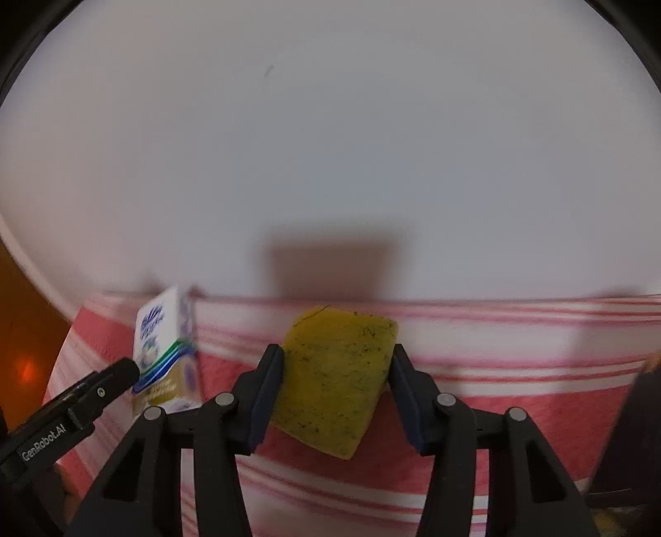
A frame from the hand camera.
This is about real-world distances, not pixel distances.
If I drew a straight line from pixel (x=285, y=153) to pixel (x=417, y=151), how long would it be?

They're about 6.2 cm apart.

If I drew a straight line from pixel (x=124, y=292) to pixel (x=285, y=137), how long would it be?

They're about 35.3 cm apart.

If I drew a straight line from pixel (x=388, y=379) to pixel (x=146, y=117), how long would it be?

They're about 19.8 cm apart.

